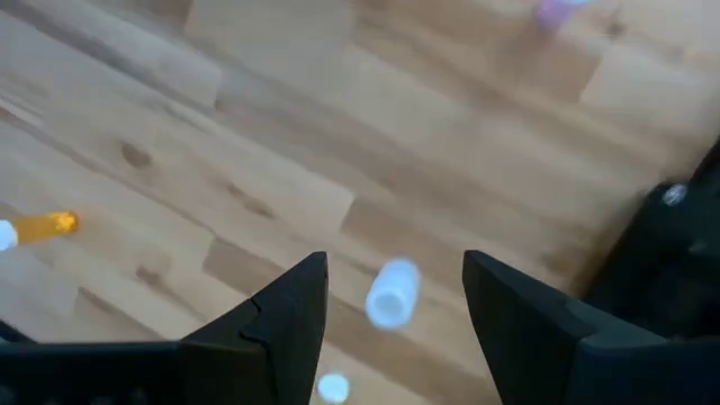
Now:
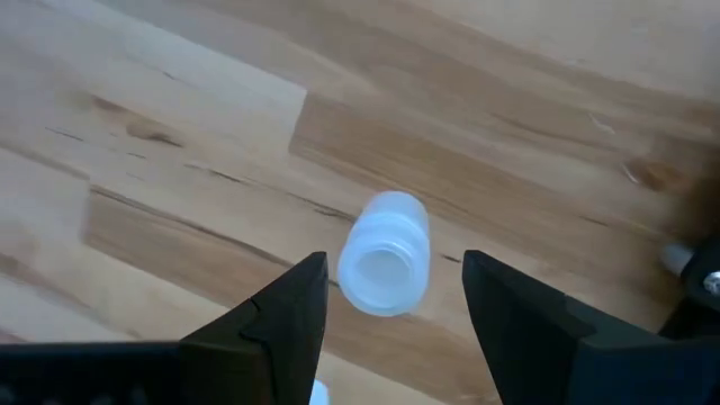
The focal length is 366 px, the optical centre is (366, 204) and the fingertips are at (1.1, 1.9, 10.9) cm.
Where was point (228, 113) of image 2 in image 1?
[306, 202]
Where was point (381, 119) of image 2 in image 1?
[398, 216]
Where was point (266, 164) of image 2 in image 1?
[324, 234]
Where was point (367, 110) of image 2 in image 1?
[389, 210]
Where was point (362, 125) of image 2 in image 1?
[386, 218]
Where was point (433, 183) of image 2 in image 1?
[425, 257]
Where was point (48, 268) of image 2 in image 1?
[175, 283]
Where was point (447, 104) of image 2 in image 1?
[436, 211]
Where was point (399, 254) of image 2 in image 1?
[398, 299]
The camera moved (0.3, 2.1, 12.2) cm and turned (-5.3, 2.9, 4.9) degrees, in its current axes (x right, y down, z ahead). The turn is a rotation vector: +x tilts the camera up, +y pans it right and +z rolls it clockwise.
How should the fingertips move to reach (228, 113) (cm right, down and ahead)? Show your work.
In image 1: (306, 202)
Lens distortion: small
Without the rotation = (306, 202) rotated by (5.3, -2.9, -4.9) degrees = (285, 174)
Parallax in y = 174 - 113 = 61 px
Pixels from centre = 174 - 204 = -30 px
Depth = (focal length * move down - pixels from centre * move ahead) / parallax = (366 * 2.1 - (-30) * 12.2) / 61 = (768.6 - (-366)) / 61 = 1134.6 / 61 = 18.6 cm
Right of the camera = (x - centre x) * depth / focal length = (228 - 366) * 18.6 / 366 = -7.0 cm
Down from the camera = (y - centre y) * depth / focal length = (113 - 204) * 18.6 / 366 = -4.6 cm
From the fingertips = (right, down, depth) - fingertips = (-7.0, -4.6, 18.6) - (1.1, 1.9, 10.9) = (-8.1, -6.5, 7.7) cm
Between the fingers? no
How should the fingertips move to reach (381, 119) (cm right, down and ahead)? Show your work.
In image 1: (398, 216)
Lens distortion: small
Without the rotation = (398, 216) rotated by (5.3, -2.9, -4.9) degrees = (379, 180)
Parallax in y = 180 - 119 = 61 px
Pixels from centre = 180 - 204 = -24 px
Depth = (focal length * move down - pixels from centre * move ahead) / parallax = (366 * 2.1 - (-24) * 12.2) / 61 = (768.6 - (-292.8)) / 61 = 1061.4 / 61 = 17.4 cm
Right of the camera = (x - centre x) * depth / focal length = (381 - 366) * 17.4 / 366 = 0.7 cm
Down from the camera = (y - centre y) * depth / focal length = (119 - 204) * 17.4 / 366 = -4.0 cm
From the fingertips = (right, down, depth) - fingertips = (0.7, -4.0, 17.4) - (1.1, 1.9, 10.9) = (-0.4, -5.9, 6.5) cm
Between the fingers? no
